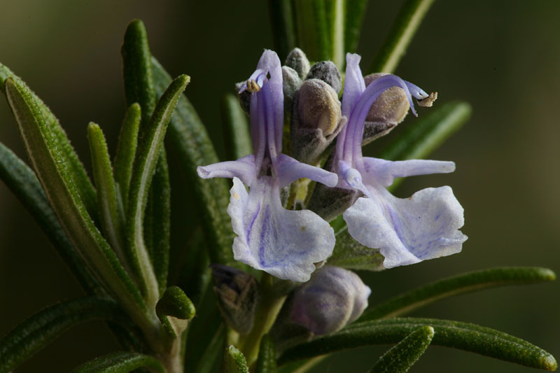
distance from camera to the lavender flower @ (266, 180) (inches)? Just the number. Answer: 3.0
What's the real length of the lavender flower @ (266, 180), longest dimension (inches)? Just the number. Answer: 0.7
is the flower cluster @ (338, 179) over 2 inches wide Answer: Nope
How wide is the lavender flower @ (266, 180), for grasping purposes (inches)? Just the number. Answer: 0.4
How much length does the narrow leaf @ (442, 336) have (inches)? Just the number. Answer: 1.0
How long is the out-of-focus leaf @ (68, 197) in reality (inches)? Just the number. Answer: 0.9
